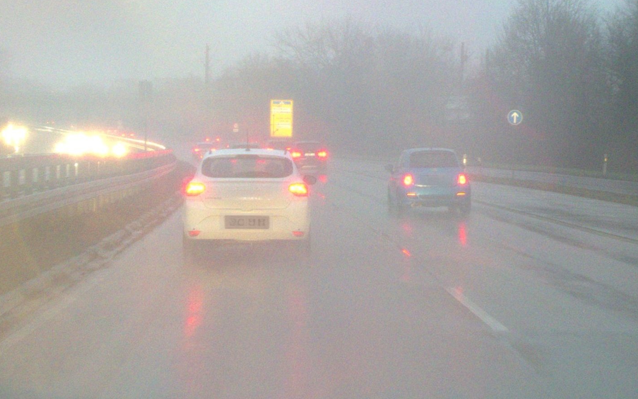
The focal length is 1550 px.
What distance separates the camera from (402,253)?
32.9 m

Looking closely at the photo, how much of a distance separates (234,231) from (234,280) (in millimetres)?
618

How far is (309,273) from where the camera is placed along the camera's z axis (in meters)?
19.5

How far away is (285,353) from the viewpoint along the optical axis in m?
19.6

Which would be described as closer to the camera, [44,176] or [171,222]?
[171,222]

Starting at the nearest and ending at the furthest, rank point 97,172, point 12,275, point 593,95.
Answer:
point 12,275
point 97,172
point 593,95

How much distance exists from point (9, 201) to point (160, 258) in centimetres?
279

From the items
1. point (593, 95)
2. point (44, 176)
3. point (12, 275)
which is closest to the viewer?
point (12, 275)

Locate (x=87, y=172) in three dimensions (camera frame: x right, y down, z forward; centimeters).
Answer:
(-433, -50, 2896)

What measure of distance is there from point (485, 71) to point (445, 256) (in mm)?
31218

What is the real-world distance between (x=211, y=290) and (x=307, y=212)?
61.0 inches

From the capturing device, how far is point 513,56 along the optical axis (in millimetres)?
62916

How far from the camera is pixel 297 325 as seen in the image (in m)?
19.5

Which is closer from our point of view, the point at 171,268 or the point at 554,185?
the point at 171,268

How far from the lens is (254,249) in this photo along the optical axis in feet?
63.8

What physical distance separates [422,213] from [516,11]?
31.4 m

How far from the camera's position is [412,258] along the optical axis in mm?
32999

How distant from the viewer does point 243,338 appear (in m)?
19.5

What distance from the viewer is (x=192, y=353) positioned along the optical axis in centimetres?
1946

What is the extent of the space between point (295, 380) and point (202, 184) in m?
2.72

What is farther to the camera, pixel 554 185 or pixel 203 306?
pixel 554 185

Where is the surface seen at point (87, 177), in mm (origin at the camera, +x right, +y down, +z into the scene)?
(-4325, -402, 28917)

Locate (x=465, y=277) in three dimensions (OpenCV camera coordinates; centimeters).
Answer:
(310, 165, 3279)
